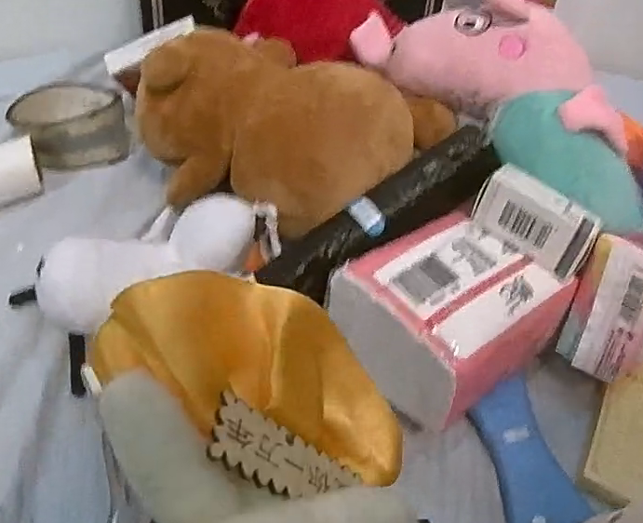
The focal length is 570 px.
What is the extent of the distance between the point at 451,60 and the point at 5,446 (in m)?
0.33

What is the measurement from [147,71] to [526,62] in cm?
21.9

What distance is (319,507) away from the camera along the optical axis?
8.5 cm

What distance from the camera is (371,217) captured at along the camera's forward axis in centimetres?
28.9

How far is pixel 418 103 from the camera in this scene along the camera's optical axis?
1.135ft

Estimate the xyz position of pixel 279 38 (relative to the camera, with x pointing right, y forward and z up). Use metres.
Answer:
(-0.029, 0.413, 0.171)

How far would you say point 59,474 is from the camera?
0.24 m

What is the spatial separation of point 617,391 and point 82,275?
0.30 m

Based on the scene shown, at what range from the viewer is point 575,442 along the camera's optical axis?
0.28 m

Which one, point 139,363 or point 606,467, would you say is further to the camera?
point 606,467

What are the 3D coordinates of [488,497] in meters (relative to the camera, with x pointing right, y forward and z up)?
(0.084, 0.256, -0.112)

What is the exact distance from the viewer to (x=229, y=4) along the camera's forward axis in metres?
0.45

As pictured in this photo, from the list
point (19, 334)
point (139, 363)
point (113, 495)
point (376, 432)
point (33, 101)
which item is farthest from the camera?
point (33, 101)

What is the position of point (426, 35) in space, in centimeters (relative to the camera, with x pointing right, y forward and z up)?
(6.6, 33.9, 14.5)

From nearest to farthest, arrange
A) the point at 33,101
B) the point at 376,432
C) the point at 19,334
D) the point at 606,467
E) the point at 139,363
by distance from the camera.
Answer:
the point at 139,363 < the point at 376,432 < the point at 606,467 < the point at 19,334 < the point at 33,101

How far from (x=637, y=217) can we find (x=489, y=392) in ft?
0.47

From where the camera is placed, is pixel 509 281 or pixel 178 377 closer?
pixel 178 377

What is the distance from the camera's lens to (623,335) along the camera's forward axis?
268mm

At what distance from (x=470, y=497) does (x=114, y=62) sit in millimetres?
370

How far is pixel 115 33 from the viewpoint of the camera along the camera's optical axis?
23.86 inches

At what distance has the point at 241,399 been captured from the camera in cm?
9.8

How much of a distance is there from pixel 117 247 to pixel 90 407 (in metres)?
0.09
